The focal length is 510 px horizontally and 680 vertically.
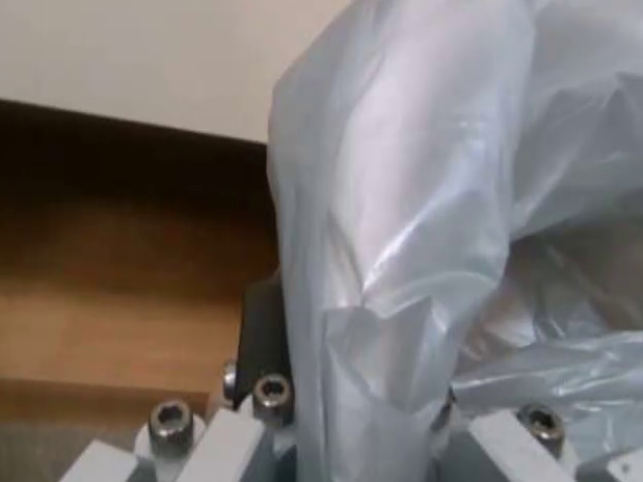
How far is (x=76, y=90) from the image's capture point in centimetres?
28.0

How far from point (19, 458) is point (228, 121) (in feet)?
1.13

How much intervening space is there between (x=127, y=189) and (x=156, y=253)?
0.294 ft

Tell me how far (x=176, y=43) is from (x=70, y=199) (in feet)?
1.21

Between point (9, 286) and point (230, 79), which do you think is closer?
point (230, 79)

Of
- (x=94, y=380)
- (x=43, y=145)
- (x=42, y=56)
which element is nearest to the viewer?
(x=42, y=56)

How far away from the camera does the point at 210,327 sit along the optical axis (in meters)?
0.53

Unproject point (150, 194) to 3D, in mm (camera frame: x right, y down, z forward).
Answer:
(-214, -43, 618)

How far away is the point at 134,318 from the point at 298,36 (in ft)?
1.05

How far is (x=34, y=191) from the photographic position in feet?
1.86

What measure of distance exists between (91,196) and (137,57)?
357 mm

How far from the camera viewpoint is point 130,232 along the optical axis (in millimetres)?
574

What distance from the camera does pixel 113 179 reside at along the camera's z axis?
61.7 centimetres

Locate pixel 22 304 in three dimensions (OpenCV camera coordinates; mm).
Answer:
(-295, 47, 474)

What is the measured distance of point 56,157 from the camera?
609 millimetres

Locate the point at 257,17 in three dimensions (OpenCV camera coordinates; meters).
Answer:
(-0.035, -0.091, 0.276)

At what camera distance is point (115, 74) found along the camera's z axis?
279mm

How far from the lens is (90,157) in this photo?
62.7 centimetres

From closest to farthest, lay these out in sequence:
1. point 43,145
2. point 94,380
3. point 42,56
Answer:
point 42,56
point 94,380
point 43,145

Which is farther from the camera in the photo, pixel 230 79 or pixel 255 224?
pixel 255 224

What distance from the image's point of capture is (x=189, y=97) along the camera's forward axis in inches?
11.55

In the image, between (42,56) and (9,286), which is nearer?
(42,56)

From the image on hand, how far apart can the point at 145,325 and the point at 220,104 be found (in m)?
0.27
